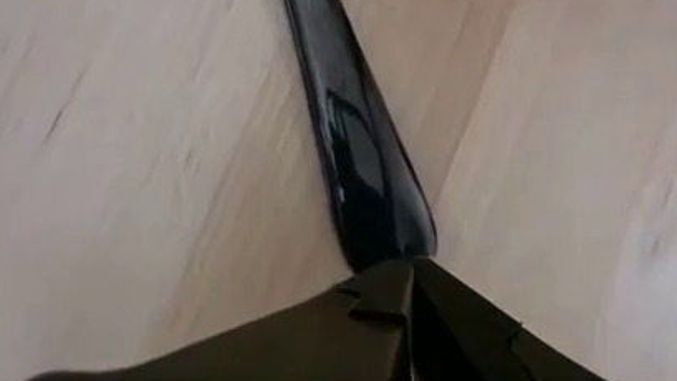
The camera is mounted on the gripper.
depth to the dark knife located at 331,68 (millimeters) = 115
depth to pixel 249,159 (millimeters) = 115
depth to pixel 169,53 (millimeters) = 113
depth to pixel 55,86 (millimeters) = 109
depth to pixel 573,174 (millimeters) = 129
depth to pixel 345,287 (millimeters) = 88
